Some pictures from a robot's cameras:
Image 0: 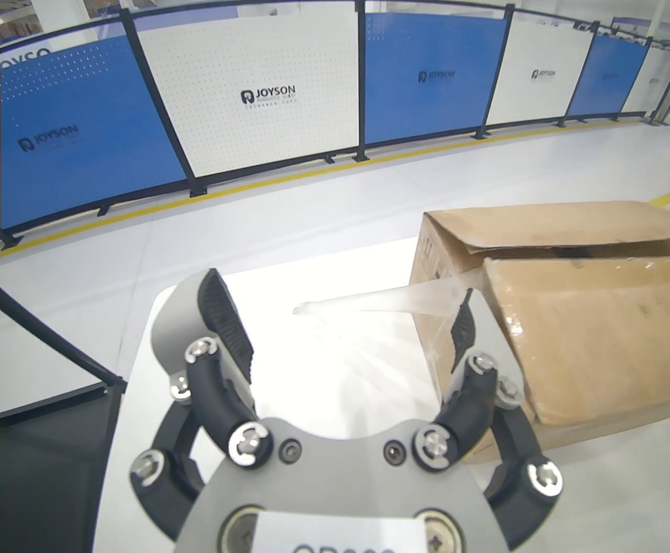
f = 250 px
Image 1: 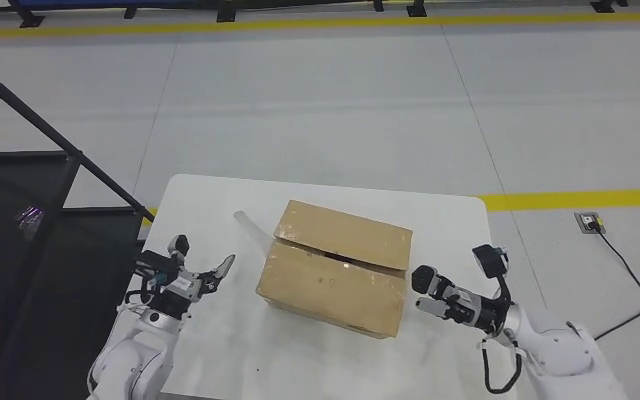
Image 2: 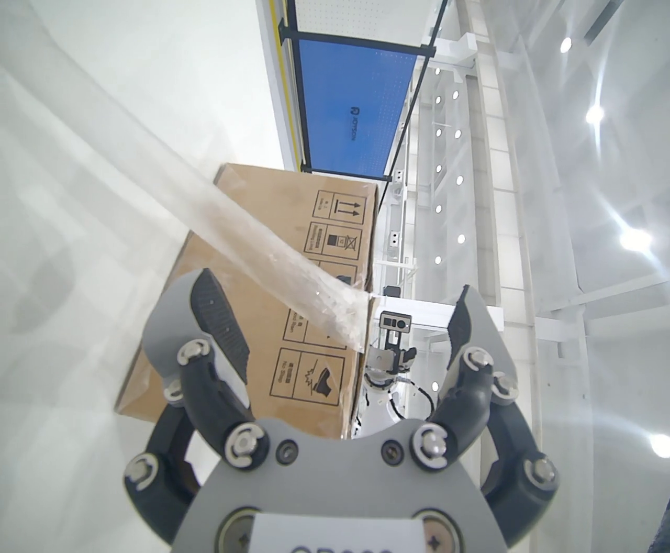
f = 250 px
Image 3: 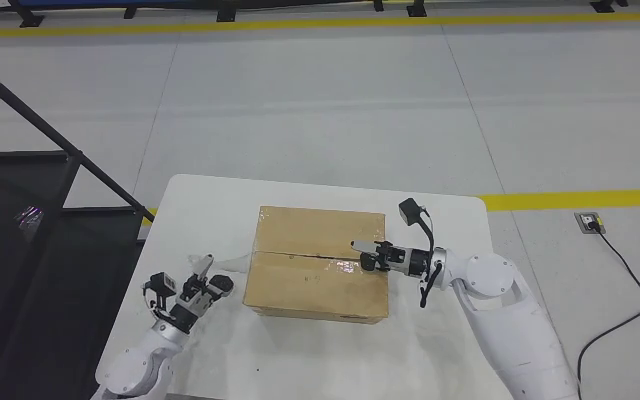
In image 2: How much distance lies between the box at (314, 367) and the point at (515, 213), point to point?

About 21.3 ft

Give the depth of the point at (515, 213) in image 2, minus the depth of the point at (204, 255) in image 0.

12.5 ft

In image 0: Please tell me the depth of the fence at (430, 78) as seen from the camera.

About 7.0 ft

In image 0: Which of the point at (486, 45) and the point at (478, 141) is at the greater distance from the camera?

The point at (478, 141)

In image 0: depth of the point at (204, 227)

About 5.6 ft

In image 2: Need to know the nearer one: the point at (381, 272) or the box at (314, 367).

The box at (314, 367)

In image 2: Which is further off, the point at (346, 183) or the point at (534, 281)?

The point at (534, 281)

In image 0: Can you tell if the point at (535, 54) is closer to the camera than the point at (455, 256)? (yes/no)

No

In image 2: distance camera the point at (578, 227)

About 13.5 ft

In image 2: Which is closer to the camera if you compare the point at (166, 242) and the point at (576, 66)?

The point at (166, 242)

